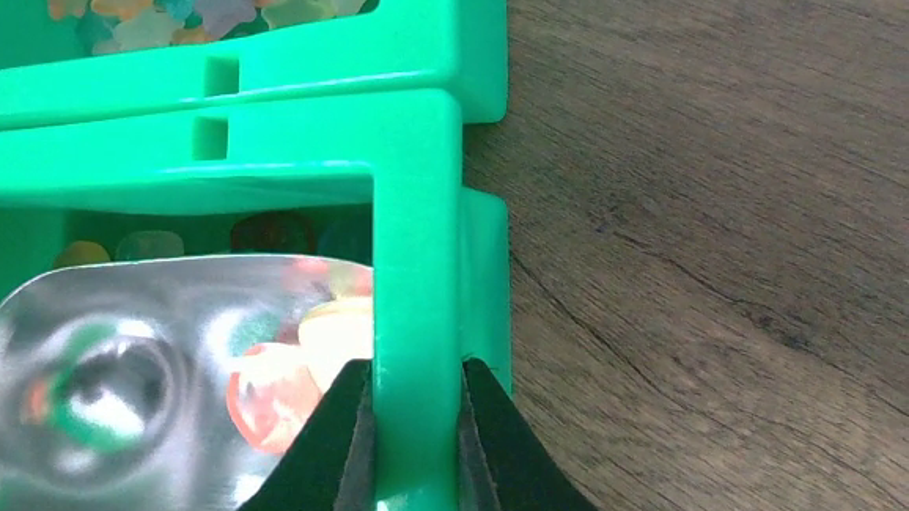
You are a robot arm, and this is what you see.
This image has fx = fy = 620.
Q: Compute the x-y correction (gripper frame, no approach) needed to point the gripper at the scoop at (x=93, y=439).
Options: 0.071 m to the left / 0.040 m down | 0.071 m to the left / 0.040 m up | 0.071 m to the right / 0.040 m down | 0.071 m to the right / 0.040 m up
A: 0.071 m to the left / 0.040 m down
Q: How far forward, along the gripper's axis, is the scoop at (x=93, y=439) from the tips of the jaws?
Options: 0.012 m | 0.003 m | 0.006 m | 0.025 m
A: 0.025 m
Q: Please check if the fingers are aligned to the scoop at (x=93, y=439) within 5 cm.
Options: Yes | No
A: No
